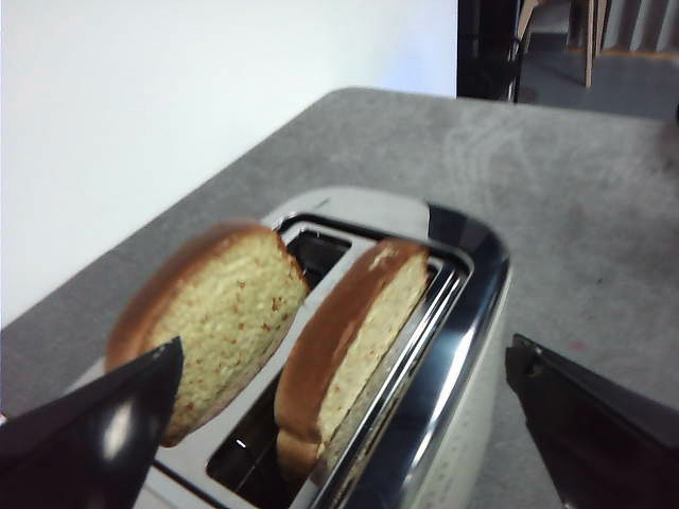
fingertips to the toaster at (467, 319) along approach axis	0.084 m
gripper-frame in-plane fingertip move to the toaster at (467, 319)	Right: 0.056 m, down: 0.035 m
